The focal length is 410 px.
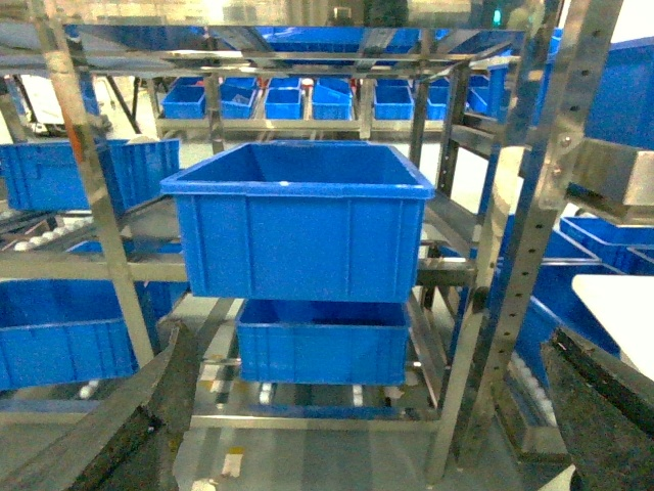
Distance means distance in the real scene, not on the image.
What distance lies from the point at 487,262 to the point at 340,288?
0.310m

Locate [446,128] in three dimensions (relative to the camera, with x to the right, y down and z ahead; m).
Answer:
(0.344, -0.392, 1.282)

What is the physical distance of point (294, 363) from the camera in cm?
103.6

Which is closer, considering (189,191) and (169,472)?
(169,472)

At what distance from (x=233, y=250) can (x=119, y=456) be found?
511mm

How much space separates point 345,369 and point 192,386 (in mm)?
983

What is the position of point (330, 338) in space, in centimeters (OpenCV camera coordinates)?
(-1.2, 20.5, 100.8)

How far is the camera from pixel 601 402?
78 millimetres

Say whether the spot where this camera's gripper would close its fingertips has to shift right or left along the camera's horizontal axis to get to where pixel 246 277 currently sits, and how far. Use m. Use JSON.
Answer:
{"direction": "left", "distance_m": 0.135}

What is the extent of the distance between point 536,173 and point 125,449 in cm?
75.7

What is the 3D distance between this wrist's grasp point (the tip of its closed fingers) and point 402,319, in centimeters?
100.6

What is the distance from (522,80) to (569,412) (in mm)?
626

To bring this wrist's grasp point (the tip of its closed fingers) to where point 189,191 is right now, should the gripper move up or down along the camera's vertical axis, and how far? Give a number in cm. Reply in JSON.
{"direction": "up", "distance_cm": 10.3}

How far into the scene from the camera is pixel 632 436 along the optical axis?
0.233 ft

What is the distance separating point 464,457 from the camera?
1109mm

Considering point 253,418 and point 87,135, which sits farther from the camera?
point 253,418

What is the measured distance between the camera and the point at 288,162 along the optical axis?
975 mm

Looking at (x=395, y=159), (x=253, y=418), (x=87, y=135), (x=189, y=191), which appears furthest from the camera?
(x=253, y=418)

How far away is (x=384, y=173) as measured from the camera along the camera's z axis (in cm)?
94.5

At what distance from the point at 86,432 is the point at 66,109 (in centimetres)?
69.8

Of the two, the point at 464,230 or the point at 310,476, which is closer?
the point at 464,230

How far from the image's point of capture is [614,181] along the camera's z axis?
58.6cm

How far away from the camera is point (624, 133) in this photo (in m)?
0.681

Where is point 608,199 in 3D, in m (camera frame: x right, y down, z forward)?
(0.414, -0.082, 0.622)

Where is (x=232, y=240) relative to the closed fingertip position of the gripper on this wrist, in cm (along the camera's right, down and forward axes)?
(-15.0, -4.1, 46.6)

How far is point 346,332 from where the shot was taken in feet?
3.294

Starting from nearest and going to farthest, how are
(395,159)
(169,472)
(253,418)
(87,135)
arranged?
1. (169,472)
2. (87,135)
3. (395,159)
4. (253,418)
